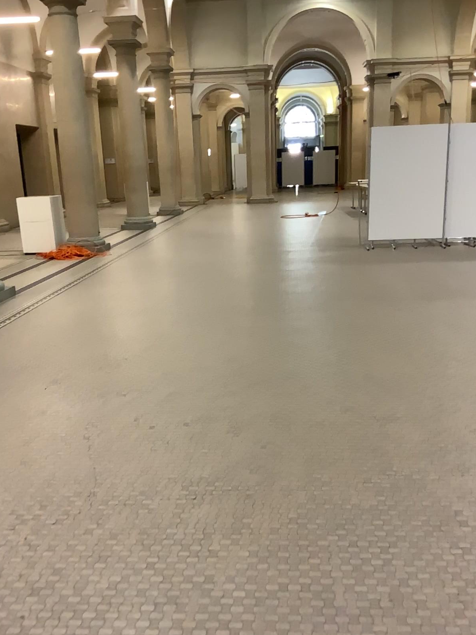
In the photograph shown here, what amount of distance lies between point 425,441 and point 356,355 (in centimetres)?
148

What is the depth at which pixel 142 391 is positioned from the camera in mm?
4283

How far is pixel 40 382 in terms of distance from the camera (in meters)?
4.52

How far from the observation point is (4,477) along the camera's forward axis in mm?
3179

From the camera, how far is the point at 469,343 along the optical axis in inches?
194

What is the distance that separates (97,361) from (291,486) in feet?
7.94

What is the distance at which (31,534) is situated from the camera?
2.67 meters

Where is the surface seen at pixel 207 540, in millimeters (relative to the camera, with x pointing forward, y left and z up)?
(2577, 124, -911)

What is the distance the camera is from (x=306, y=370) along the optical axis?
4.55 meters

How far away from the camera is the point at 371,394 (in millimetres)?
4058

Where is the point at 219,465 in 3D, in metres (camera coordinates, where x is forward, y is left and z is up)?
(3.21, 0.09, -0.75)

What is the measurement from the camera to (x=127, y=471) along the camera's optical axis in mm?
3182

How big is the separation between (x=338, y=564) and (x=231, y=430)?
1.34 meters

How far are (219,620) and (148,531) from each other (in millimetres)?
636

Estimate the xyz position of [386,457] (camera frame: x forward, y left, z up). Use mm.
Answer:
(3220, -758, -712)

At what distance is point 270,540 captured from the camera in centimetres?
256
